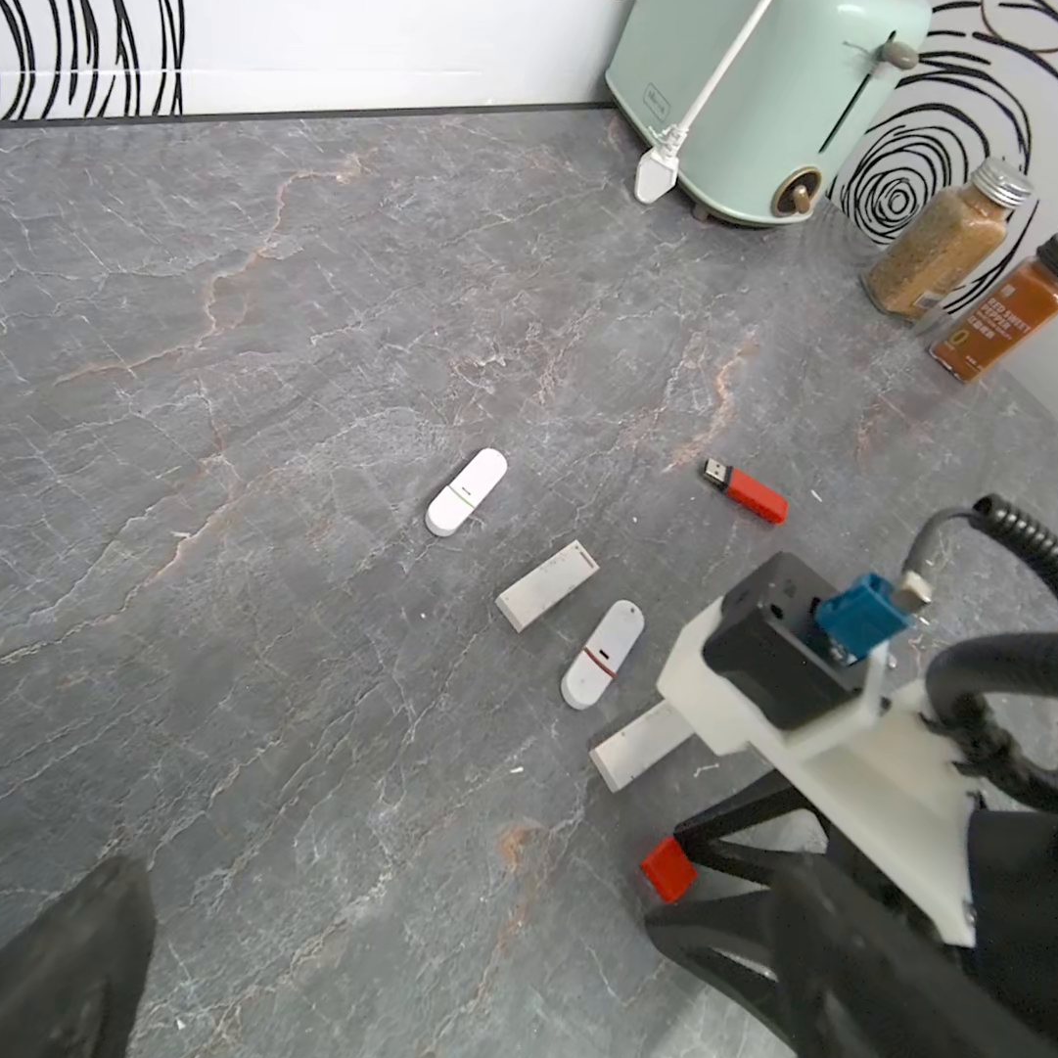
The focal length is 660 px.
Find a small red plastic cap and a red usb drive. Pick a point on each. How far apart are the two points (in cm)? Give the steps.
Small red plastic cap: pixel (667, 865), depth ~ 26.1 cm
Red usb drive: pixel (746, 490), depth ~ 38.7 cm
Difference across the image ~ 16.7 cm
Depth difference = 38.7 - 26.1 = 12.6 cm
Distance = sqrt(difference across the image**2 + depth difference**2) = sqrt(16.7**2 + 12.6**2) = 20.9 cm
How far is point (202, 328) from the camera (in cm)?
33.7
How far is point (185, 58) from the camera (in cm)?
43.5
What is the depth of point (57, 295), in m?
0.319
